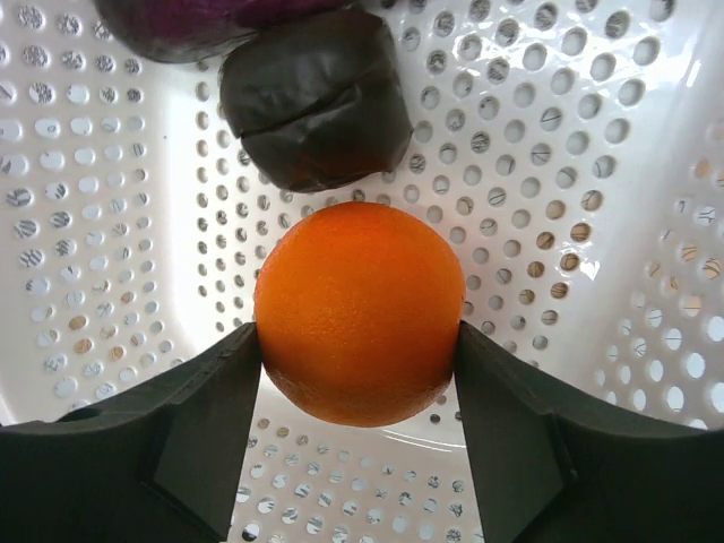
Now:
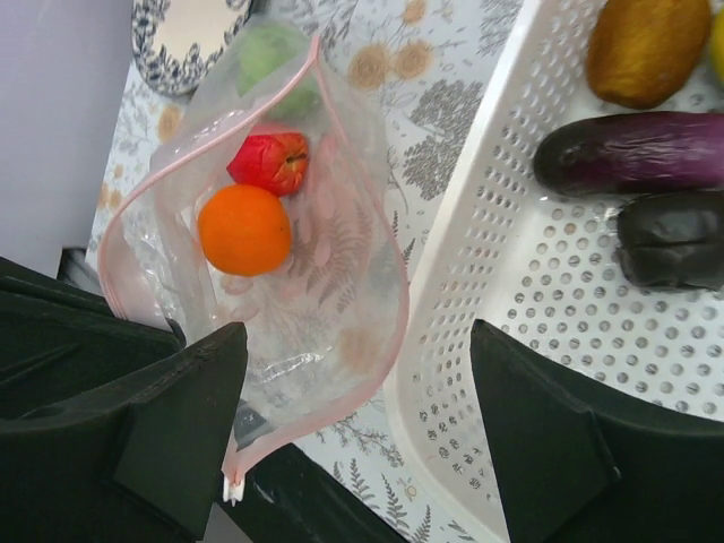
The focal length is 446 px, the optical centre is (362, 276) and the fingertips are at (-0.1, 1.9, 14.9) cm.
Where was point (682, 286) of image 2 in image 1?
[333, 179]
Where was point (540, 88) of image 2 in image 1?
out of view
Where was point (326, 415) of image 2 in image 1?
out of view
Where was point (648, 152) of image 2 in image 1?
out of view
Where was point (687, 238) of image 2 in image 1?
[302, 104]
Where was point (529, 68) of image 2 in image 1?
out of view
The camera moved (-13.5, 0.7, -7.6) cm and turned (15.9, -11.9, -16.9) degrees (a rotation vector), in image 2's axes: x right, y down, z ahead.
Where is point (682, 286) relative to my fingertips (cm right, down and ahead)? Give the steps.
In image 1: (333, 179)
Lens distortion: small
With the camera's turn undone = (333, 179) rotated by (-15.9, 11.9, 16.9) degrees = (436, 312)
Shift in x = 436 − 682 = -246 px
Pixels from centre = 436 − 362 = 74 px
Depth = (focal length × move right − pixels from centre × move ahead) ÷ shift = (446 × (-13.5) − 74 × (-7.6)) ÷ (-246) = (-6021 − (-562.4)) ÷ (-246) = -5458.6 ÷ (-246) = 22.2 cm
Right of the camera ≈ 16.2 cm
Down from the camera ≈ 0.5 cm
Offset = (right, down, depth) − fingertips = (16.2, 0.5, 22.2) − (-0.1, 1.9, 14.9) = (16.3, -1.4, 7.3) cm
Between the fingers? no
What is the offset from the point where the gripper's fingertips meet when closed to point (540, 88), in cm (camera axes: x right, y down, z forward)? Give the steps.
In image 1: out of view, so can't triangulate
Depth ≈ 24.7 cm
Right of the camera ≈ 10.0 cm
Down from the camera ≈ -10.5 cm
Offset = (right, down, depth) − fingertips = (10.0, -10.5, 24.7) − (-0.1, 1.9, 14.9) = (10.1, -12.4, 9.8) cm
Between the fingers? no
